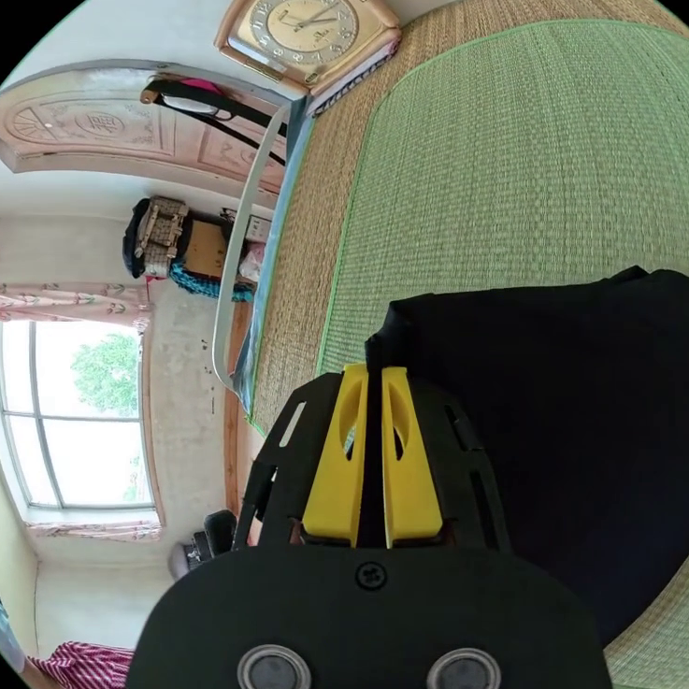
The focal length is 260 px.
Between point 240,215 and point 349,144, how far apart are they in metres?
0.403

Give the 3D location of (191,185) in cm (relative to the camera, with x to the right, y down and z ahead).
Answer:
(-105.2, -108.5, 146.7)

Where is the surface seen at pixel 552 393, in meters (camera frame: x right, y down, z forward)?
(0.163, 0.035, 0.164)

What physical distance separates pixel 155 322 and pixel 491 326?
2.973m

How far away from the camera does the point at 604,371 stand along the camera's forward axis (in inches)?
5.28

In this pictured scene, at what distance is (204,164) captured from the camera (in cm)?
134.5

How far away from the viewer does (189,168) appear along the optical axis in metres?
1.389

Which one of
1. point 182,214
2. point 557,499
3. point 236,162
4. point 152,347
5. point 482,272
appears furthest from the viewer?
point 152,347

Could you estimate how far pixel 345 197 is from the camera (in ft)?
1.557

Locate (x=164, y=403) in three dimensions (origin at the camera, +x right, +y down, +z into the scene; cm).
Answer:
(-201.8, 58.8, 252.3)

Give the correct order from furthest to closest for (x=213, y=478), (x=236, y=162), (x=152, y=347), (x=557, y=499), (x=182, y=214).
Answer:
(x=213, y=478)
(x=152, y=347)
(x=182, y=214)
(x=236, y=162)
(x=557, y=499)

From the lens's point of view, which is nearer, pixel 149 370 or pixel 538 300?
pixel 538 300

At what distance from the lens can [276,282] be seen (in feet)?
2.239

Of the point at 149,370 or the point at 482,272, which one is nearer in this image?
the point at 482,272

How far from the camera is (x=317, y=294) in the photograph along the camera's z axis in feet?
1.673

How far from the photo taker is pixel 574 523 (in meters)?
0.125

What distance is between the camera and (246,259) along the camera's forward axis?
2.021 m

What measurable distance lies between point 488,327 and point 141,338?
10.006 ft

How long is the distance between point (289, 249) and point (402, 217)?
1.223 feet

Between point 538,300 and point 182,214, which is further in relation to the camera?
point 182,214

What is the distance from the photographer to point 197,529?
9.268 ft

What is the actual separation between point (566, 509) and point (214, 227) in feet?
8.079

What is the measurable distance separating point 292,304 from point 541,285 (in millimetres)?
497
